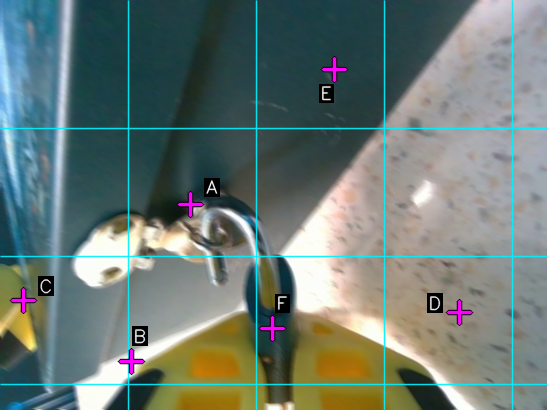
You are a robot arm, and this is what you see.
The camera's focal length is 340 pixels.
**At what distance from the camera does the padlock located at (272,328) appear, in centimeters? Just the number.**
7.0

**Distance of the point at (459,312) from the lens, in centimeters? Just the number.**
8.0

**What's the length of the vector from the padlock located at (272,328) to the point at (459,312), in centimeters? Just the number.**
4.6

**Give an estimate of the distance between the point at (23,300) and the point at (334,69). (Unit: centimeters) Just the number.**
13.7

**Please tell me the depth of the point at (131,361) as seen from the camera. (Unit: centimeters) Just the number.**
30.1

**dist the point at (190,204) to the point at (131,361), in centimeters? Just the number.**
28.8

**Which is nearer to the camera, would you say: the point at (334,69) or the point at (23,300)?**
point at (334,69)

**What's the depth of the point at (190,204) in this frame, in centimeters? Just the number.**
7.6

